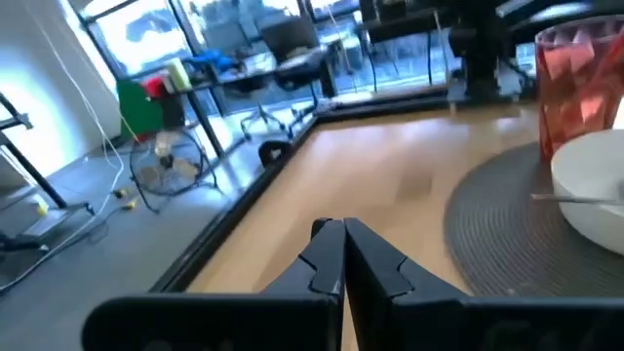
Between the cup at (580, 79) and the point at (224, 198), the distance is 2.51 metres.
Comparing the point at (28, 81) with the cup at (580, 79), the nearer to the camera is the cup at (580, 79).
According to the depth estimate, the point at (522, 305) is 0.03 metres from the camera.
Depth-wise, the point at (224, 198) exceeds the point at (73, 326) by 0.79 metres.
